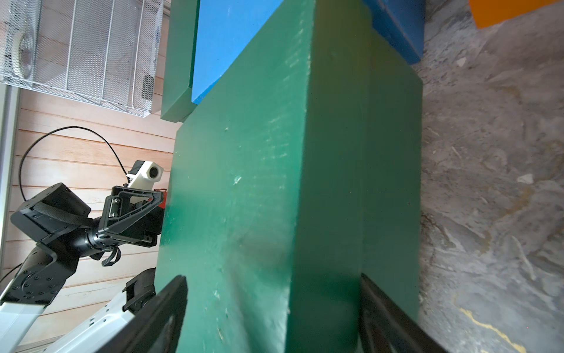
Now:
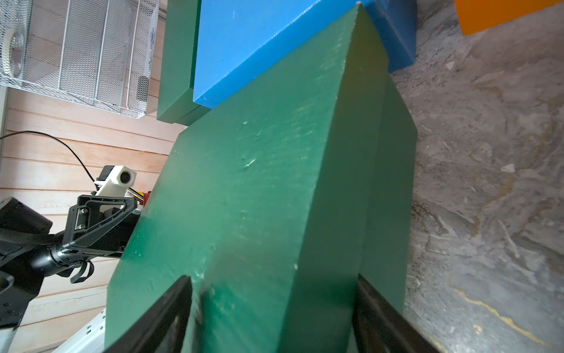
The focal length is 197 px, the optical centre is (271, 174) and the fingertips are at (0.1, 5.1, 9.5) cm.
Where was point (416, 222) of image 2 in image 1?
[421, 234]
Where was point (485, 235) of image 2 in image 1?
[497, 252]
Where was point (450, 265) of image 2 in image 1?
[456, 283]
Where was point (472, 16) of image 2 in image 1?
[486, 7]
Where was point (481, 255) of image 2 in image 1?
[492, 274]
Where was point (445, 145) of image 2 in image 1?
[454, 150]
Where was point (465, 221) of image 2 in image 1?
[475, 236]
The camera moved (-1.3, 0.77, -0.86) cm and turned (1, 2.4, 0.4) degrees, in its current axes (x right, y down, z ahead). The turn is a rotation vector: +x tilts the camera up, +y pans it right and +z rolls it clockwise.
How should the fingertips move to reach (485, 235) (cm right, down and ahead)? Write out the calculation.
Match in image 1: (497, 252)
Lens distortion: small
Corrected for the turn = (497, 252) rotated by (-1, -2.4, -0.4) degrees = (481, 251)
Disparity in y = 251 - 235 = 16 px
Pixels from centre = 251 - 174 = 77 px
Depth = (focal length × move down - pixels from centre × move ahead) / disparity = (197 × 0.77 - 77 × (-0.86)) / 16 = (151.69 - (-66.22)) / 16 = 217.91 / 16 = 13.6 cm
Right of the camera ≈ 14.8 cm
Down from the camera ≈ 3.9 cm
Offset = (right, down, depth) - fingertips = (14.8, 3.9, 13.6) - (0.1, 5.1, 9.5) = (14.7, -1.2, 4.1) cm
If I closed now, would that point be between the fingertips? no
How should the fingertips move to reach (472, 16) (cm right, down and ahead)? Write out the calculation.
Match in image 1: (486, 7)
Lens distortion: small
Corrected for the turn = (486, 7) rotated by (-1, -2.4, -0.4) degrees = (465, 18)
Disparity in x = 465 - 472 = -7 px, too small to triangulate
Depth ≈ 13.9 cm
Right of the camera ≈ 14.2 cm
Down from the camera ≈ -10.3 cm
Offset = (right, down, depth) - fingertips = (14.2, -10.3, 13.9) - (0.1, 5.1, 9.5) = (14.1, -15.4, 4.4) cm
If I closed now, would that point be between the fingertips? no
